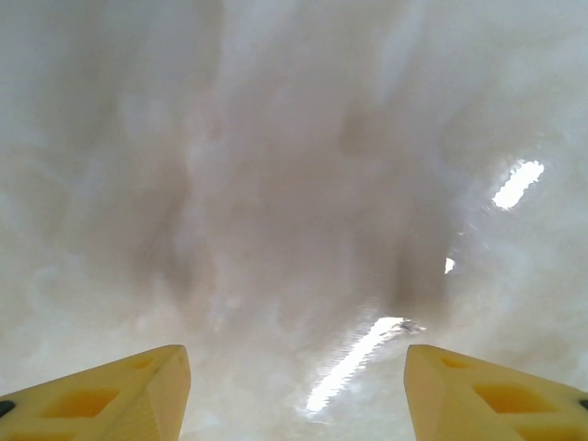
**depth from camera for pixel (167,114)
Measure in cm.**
9 cm.

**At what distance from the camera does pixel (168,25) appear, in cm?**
Roughly 9 cm.

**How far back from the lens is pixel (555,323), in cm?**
10 cm from the camera.

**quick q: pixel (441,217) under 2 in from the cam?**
Nope.

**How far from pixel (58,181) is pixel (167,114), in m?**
It comes to 0.04 m.

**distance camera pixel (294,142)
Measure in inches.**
4 in or so.

